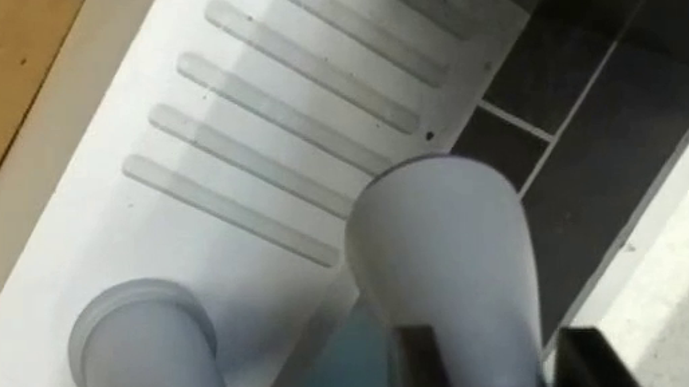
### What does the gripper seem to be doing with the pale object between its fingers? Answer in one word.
Grasping

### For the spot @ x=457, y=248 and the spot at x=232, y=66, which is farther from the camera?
Farther: the spot at x=232, y=66

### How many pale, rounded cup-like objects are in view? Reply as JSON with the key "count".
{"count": 2}

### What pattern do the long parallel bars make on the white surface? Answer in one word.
Stripes

